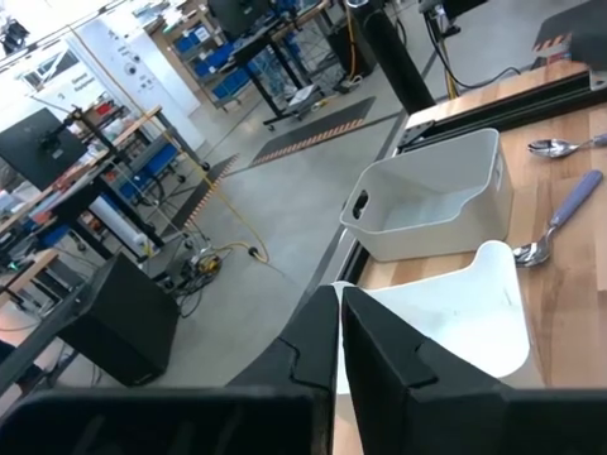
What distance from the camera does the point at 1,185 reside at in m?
4.109

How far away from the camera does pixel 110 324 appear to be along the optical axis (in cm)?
210.8

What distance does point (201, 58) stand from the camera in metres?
5.446

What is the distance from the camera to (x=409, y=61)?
184.7cm

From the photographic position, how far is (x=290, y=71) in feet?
14.898

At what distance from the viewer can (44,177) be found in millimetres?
2659

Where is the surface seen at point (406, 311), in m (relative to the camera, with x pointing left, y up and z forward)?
(-0.108, -0.088, 0.428)

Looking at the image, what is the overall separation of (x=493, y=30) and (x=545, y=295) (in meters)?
3.546

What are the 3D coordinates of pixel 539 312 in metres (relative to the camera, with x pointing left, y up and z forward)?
(-0.215, -0.078, 0.372)

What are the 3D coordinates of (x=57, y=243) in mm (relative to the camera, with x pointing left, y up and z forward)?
(1995, -128, 3287)

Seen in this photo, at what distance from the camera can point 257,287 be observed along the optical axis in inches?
95.28

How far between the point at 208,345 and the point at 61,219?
4.971ft

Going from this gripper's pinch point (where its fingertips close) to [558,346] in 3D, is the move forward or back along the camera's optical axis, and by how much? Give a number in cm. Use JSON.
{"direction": "forward", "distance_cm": 22.9}

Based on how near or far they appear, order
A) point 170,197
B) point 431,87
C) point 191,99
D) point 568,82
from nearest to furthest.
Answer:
point 568,82 < point 431,87 < point 170,197 < point 191,99

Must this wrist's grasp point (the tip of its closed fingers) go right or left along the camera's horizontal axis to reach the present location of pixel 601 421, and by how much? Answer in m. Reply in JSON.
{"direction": "right", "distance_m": 0.016}

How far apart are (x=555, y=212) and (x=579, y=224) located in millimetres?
29

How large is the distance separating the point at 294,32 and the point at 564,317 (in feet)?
14.801

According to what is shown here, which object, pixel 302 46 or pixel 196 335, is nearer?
pixel 196 335

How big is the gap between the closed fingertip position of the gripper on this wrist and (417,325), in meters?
0.349

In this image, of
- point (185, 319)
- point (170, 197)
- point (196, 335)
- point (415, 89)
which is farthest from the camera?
point (170, 197)

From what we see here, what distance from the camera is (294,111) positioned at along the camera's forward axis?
4501mm

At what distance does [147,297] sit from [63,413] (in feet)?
8.781

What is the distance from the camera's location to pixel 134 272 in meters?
2.526

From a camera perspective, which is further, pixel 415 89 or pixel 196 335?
pixel 196 335

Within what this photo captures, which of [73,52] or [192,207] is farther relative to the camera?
[73,52]

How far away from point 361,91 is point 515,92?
350.4cm

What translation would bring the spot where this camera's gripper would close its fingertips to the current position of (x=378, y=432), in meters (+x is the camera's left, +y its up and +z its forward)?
(-0.004, -0.017, -0.037)
